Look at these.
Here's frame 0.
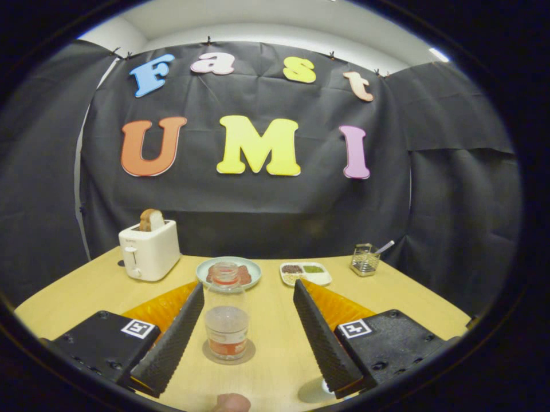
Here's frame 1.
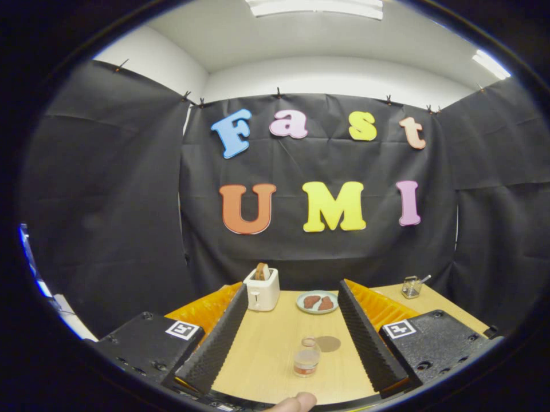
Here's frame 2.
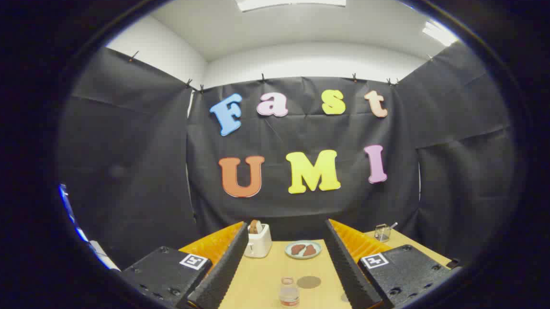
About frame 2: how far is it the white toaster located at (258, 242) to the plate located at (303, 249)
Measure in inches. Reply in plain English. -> I'd say 9.9 inches.
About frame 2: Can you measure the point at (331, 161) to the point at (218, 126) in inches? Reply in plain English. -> About 35.3 inches.
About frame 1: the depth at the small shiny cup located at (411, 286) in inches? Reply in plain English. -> I'd estimate 24.9 inches.
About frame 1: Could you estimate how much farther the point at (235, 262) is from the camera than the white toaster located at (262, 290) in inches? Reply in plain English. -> 13.4 inches more distance.
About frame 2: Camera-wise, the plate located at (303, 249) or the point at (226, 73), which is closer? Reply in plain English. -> The plate located at (303, 249) is the nearer one.
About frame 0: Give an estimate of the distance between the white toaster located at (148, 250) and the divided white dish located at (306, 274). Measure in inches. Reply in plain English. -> Roughly 18.1 inches.
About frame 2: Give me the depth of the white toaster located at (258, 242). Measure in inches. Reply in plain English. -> About 25.4 inches.
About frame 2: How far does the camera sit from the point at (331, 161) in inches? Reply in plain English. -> I'd say 40.5 inches.
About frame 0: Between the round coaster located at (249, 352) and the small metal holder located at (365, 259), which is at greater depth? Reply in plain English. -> The small metal holder, by depth.
